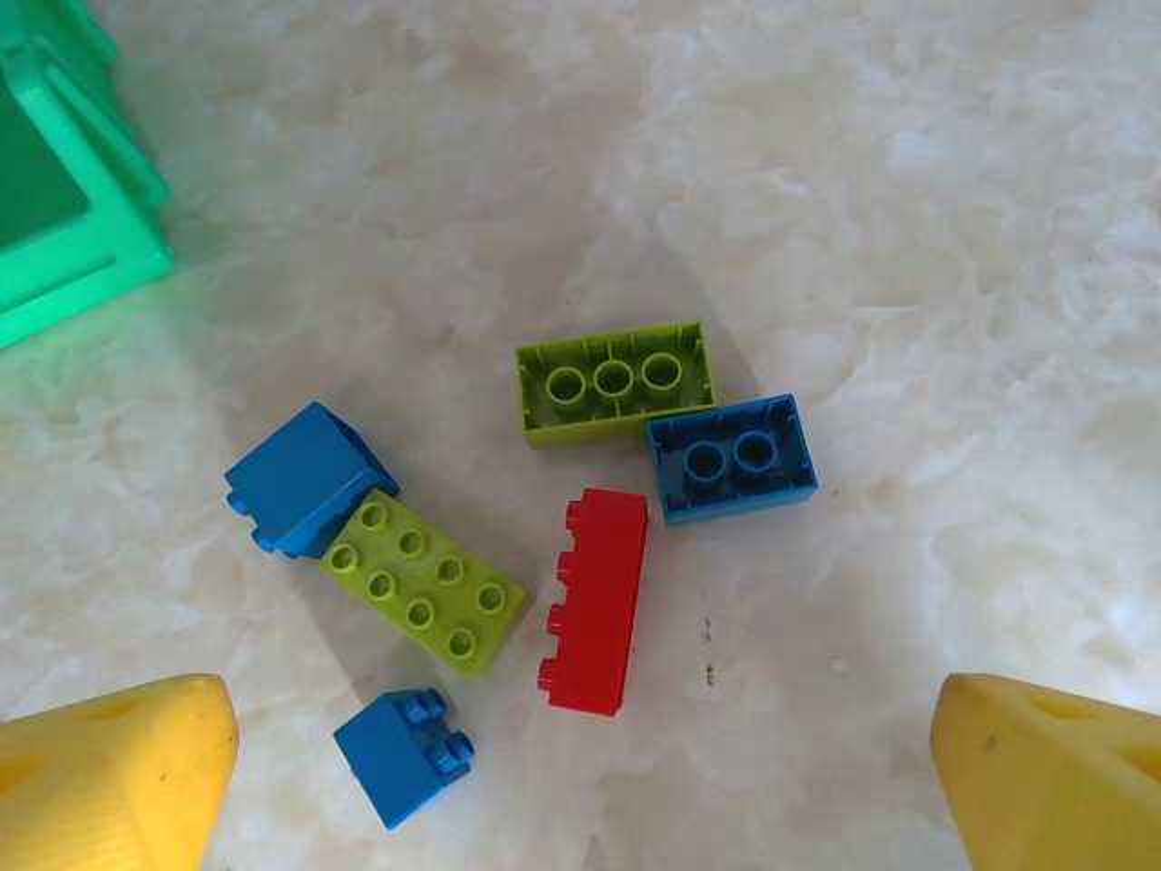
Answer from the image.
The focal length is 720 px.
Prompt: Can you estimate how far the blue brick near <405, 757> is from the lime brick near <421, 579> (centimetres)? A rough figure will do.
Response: 5 centimetres.

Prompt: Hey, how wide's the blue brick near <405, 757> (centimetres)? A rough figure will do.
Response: 3 centimetres.

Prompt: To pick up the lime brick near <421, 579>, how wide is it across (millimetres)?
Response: 31 millimetres.

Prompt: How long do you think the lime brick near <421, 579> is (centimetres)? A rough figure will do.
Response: 6 centimetres.

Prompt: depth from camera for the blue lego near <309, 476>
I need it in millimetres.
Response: 228 millimetres.

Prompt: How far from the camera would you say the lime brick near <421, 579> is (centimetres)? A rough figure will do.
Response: 23 centimetres.

